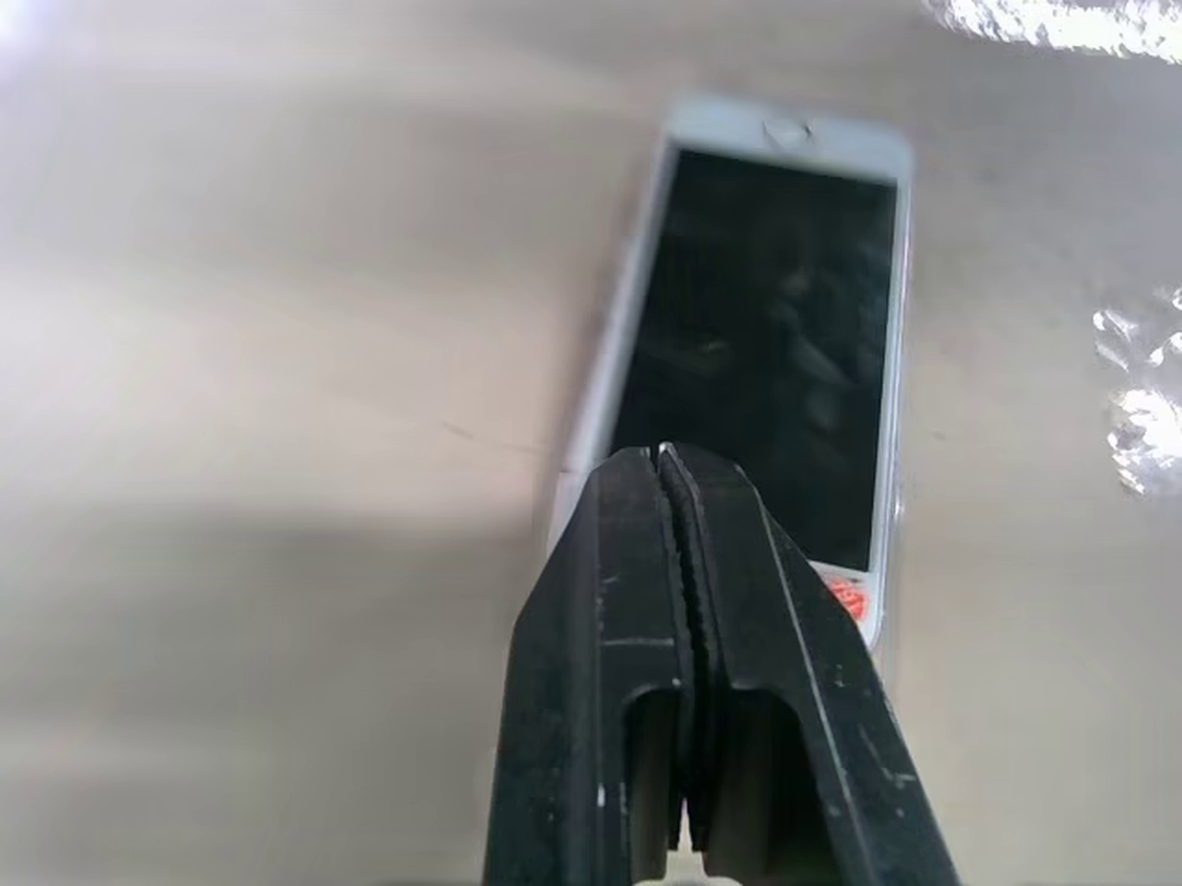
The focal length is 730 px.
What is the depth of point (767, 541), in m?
0.070
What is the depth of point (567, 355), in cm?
15.4
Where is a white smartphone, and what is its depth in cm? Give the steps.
Location: (752, 342)
Endpoints: (611, 305), (897, 392)
Size in the image = √((897 - 611)² + (392 - 305)²) = 299 px
Actual size ≈ 6.3 cm
Distance from the camera = focal length · actual size / size in the image = 730 · 6.3 / 299 = 15.4 cm
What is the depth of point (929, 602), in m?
0.129
